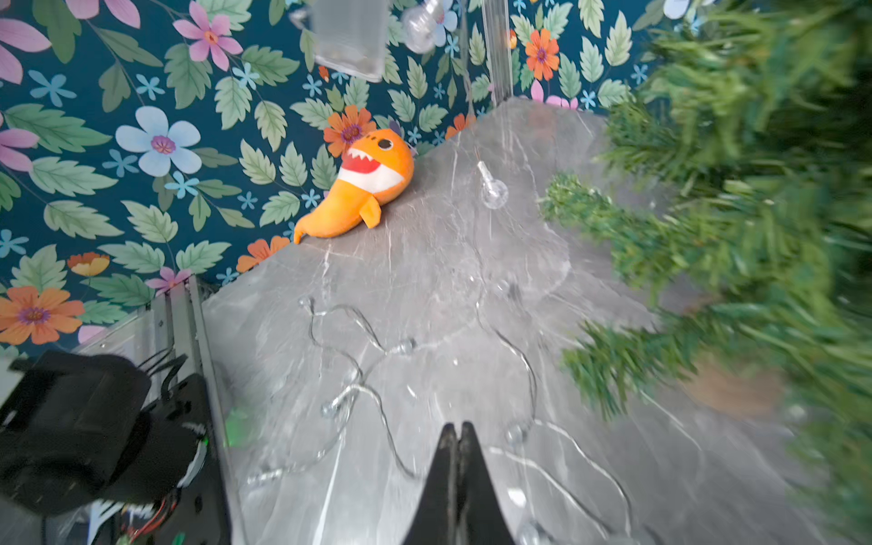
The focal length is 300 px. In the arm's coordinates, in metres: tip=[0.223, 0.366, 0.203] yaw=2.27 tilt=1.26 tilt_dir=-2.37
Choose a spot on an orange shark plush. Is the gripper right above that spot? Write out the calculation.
Orange shark plush: at (377, 169)
Where the gripper would land: (452, 439)
Offset right in the picture: about -0.139 m
Offset up in the picture: about 0.394 m
Picture right, in the arm's axes = (cos(yaw), sin(yaw)) = (cos(2.27), sin(2.27)) = (-0.644, 0.765)
Picture up, in the arm's axes = (-sin(yaw), cos(yaw)) = (-0.765, -0.644)
Move = offset right * picture right + offset up * picture up = -0.139 * (-0.644, 0.765) + 0.394 * (-0.765, -0.644) = (-0.212, -0.360) m
Goal = tip + move = (0.223, 0.366) + (-0.212, -0.360) = (0.011, 0.006) m
Distance to move = sqrt((-0.212)^2 + (-0.360)^2) = 0.418 m
Lined up (within 0.02 m)? 0.418 >= 0.02, so no
